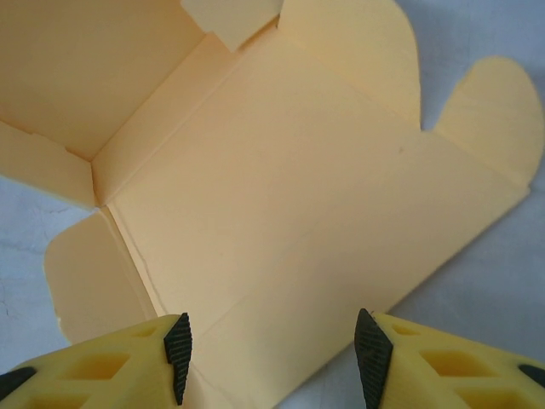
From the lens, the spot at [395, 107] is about 5.4 in away.
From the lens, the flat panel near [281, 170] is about 6.0 in away.
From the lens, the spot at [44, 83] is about 6.7 in away.
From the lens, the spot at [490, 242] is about 4.3 in away.
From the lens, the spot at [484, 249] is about 4.3 in away.
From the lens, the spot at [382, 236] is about 4.9 in away.
